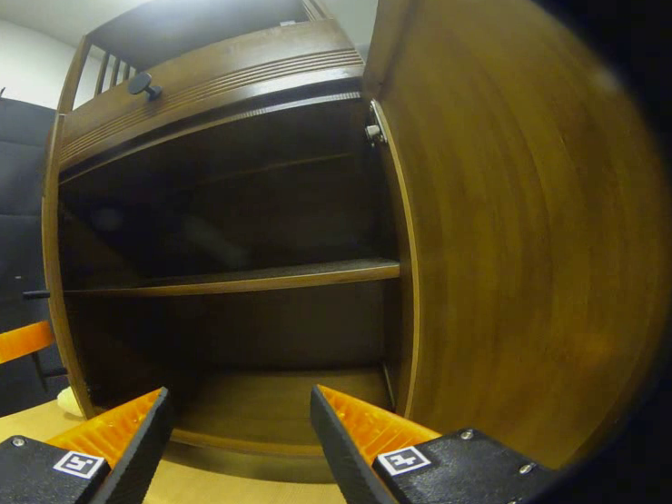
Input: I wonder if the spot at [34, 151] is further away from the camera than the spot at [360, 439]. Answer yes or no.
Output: yes
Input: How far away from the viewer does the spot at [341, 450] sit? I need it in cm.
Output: 9.2
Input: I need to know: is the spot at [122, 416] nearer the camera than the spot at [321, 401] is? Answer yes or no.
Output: yes
